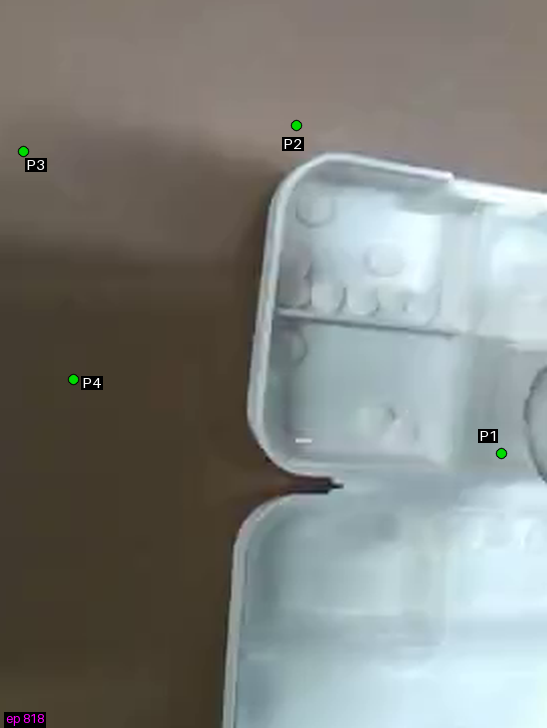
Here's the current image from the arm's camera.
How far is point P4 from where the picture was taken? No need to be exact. Approx. 0.18 meters.
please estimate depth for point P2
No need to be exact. Approx. 0.20 meters.
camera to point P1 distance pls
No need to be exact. Approx. 0.20 meters.
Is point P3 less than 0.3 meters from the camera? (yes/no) Yes.
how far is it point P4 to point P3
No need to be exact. Approx. 0.05 meters.
